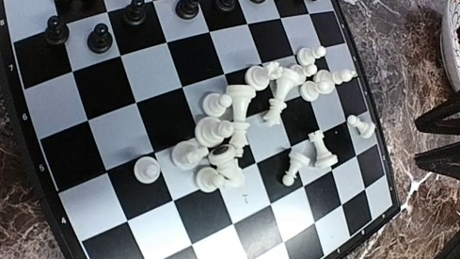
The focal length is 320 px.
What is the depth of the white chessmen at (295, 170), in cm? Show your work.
Actual span ≈ 2.4 cm
Endpoints: (292, 185), (300, 154)
Span in the image = √((300 − 292)² + (185 − 154)²) = 32 px
Depth = focal length × actual span / span in the image = 320 × 2.4 / 32 = 24.0 cm
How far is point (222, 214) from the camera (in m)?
0.212
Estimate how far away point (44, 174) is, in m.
0.163
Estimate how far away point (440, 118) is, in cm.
24.0
